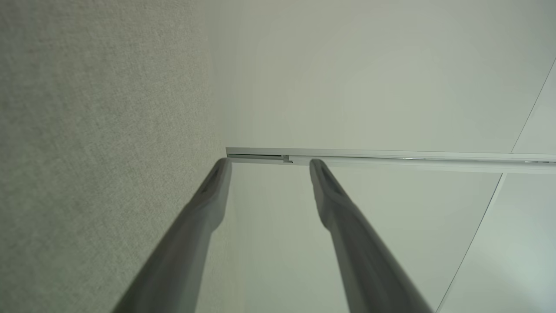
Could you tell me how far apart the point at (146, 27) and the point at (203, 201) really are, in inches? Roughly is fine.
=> approx. 7 in
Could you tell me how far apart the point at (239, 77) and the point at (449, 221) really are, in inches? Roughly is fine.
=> approx. 37 in
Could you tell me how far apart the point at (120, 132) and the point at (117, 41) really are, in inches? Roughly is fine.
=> approx. 3 in
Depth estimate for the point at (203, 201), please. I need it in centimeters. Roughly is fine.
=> approx. 8 cm
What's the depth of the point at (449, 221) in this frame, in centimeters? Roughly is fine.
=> approx. 80 cm
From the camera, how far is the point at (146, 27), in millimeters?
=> approx. 181 mm
